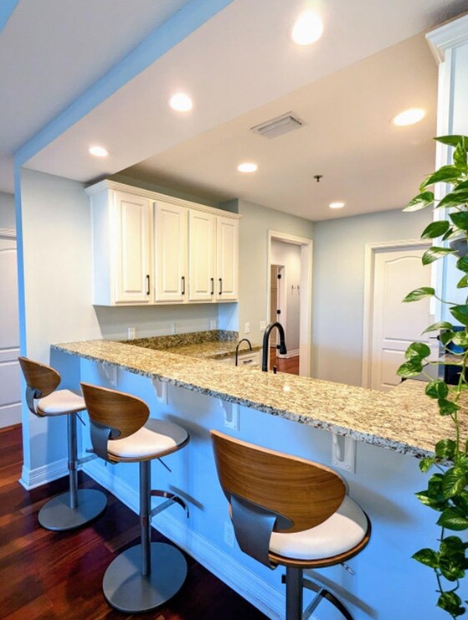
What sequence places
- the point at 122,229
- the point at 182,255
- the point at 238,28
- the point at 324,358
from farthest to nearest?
1. the point at 324,358
2. the point at 182,255
3. the point at 122,229
4. the point at 238,28

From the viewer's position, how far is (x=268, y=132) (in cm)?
221

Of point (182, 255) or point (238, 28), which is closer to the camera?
point (238, 28)

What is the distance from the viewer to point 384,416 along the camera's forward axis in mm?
1079

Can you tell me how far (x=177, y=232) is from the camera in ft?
10.4

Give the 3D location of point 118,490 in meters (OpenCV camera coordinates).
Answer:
(-0.86, 1.34, 2.44)

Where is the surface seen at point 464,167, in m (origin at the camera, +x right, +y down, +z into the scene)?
(0.49, -0.30, 0.72)

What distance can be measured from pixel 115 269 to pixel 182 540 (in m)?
1.97

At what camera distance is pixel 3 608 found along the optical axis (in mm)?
1571

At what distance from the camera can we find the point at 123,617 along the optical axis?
1530 millimetres

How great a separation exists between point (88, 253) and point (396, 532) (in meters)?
2.77

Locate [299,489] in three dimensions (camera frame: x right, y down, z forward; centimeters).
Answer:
(17, 48, 90)

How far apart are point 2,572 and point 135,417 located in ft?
4.18

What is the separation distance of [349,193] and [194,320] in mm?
2186

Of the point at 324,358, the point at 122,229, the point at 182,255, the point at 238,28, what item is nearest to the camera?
the point at 238,28

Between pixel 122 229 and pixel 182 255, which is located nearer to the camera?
pixel 122 229

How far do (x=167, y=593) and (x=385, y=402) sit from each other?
1438 millimetres

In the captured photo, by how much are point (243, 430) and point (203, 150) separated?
2.02m

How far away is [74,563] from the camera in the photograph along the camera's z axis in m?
1.84

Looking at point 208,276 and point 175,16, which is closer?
point 175,16

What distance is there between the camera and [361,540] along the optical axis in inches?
40.6

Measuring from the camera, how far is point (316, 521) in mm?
915

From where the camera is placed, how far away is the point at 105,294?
2.75 meters
